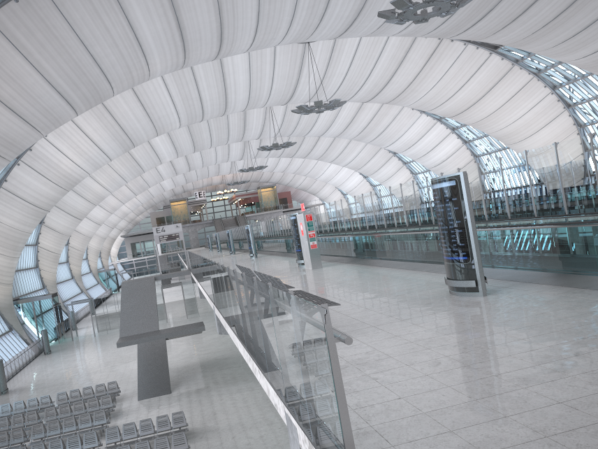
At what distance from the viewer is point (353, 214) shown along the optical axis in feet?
78.5

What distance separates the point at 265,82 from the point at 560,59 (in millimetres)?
21197

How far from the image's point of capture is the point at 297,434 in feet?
16.5

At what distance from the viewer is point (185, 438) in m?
18.7

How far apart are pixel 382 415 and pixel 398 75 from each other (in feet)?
157

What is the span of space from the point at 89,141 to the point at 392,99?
2571 centimetres

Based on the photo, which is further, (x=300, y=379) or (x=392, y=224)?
(x=392, y=224)

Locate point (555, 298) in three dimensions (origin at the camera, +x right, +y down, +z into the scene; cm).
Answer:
(337, 97, 806)

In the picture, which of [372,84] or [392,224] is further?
[372,84]

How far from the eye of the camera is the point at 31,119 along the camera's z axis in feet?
96.0

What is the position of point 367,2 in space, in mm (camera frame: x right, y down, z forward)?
(3523, -11457, 31883)

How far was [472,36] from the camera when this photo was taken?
125 ft

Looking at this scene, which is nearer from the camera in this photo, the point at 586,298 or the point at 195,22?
the point at 586,298

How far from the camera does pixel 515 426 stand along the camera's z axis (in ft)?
13.0

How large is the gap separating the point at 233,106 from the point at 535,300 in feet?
146

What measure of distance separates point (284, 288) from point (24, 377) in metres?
35.7

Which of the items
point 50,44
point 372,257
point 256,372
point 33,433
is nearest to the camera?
point 256,372

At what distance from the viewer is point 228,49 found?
110 ft

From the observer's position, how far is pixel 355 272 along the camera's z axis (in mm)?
16353

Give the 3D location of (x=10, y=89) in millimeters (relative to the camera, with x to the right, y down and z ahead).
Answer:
(-12361, -5759, 26827)

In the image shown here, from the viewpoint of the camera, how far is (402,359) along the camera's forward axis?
624 cm

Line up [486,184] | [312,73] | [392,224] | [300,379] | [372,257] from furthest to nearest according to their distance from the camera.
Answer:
[312,73], [392,224], [372,257], [486,184], [300,379]

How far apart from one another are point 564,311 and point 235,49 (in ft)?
97.3
